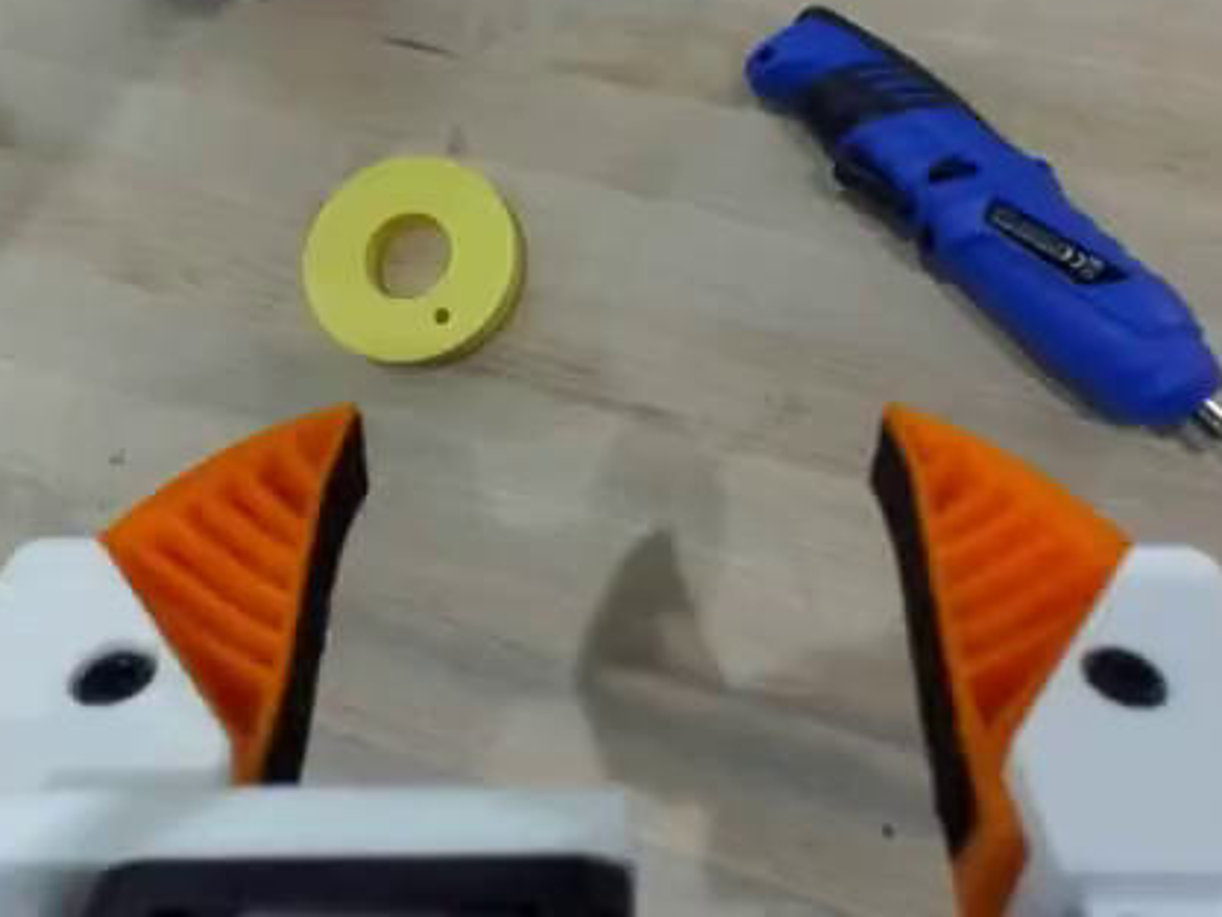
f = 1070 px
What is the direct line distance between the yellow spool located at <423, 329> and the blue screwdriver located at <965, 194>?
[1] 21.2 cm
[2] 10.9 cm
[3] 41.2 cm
[1] 21.2 cm

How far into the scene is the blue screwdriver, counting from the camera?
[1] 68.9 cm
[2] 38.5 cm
[2] 38.5 cm

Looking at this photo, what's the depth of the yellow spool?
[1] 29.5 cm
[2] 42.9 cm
[2] 42.9 cm

